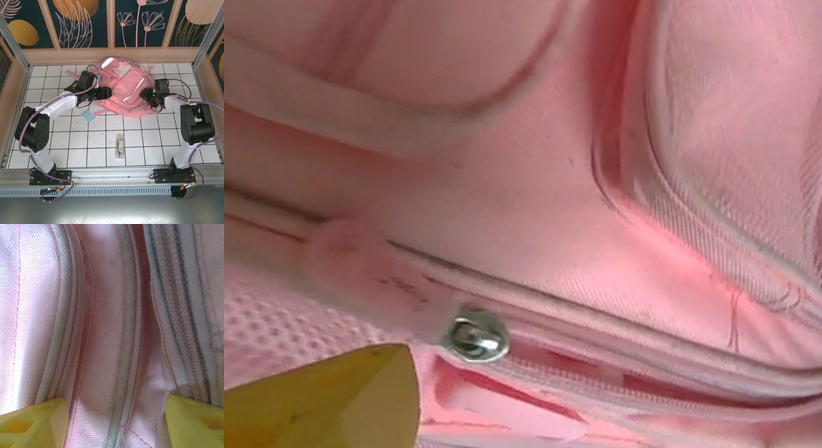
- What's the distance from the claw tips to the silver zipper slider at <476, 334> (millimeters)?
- That's about 43 mm.
